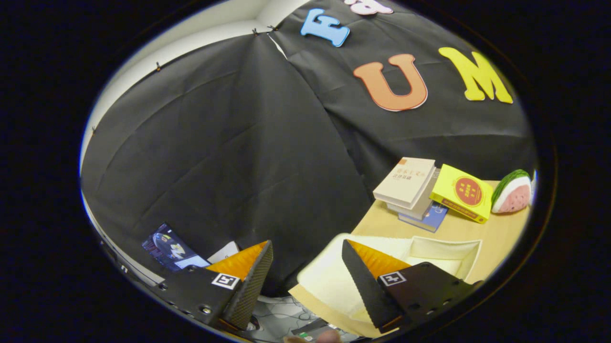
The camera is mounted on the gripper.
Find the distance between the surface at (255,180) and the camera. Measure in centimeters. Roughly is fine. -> 73cm
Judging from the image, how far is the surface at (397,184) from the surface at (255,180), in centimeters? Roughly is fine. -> 64cm
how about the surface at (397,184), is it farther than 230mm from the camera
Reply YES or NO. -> YES
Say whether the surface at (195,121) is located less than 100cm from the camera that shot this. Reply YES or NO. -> YES
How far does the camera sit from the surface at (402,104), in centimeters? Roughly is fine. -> 53cm
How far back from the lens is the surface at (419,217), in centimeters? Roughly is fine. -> 39cm
